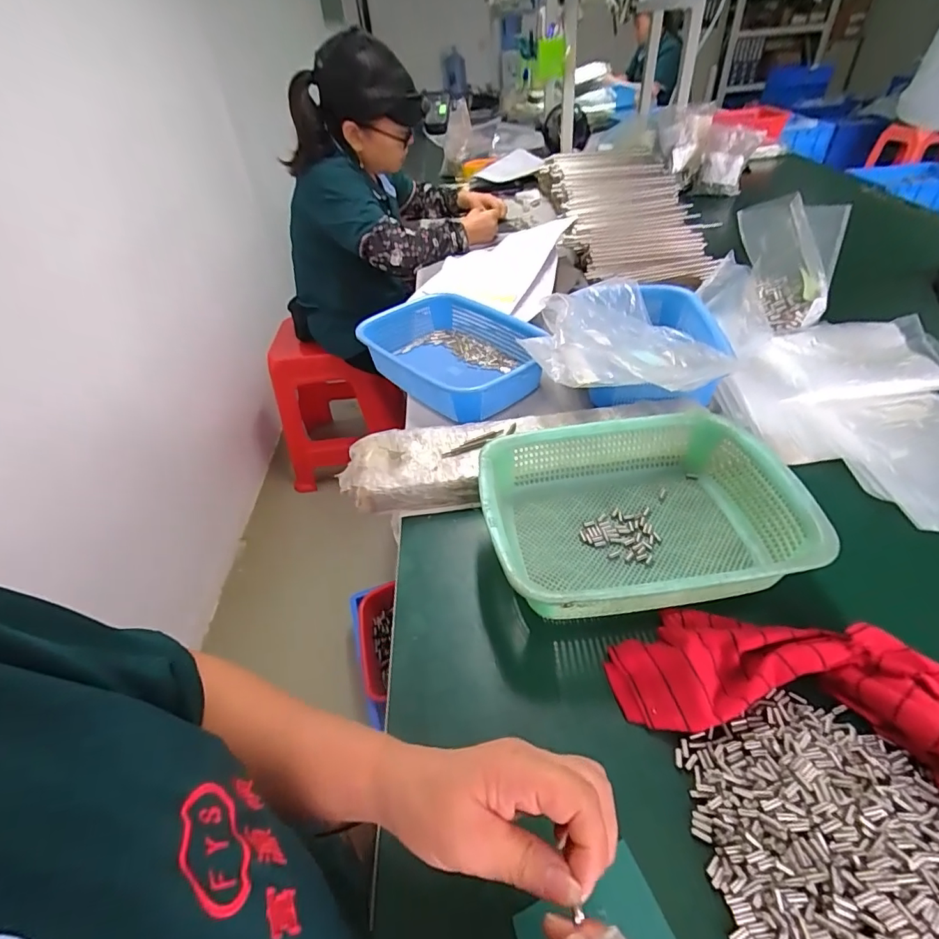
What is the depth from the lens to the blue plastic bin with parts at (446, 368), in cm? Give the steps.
Edge pixels: (364, 320), (534, 391)
Real span across the view ≈ 28.9 cm
Apparent span = √((534 − 364)² + (391 − 320)²) = 184 px
Focal length ≈ 490 px
Depth = focal length × real span / apparent span = 490 × 28.9 / 184 = 77.0 cm
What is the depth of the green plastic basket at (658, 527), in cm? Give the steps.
Edge pixels: (490, 539), (812, 494)
Real span across the view ≈ 32.9 cm
Apparent span = √((812 − 490)² + (539 − 494)²) = 325 px
Depth = focal length × real span / apparent span = 490 × 32.9 / 325 = 49.6 cm
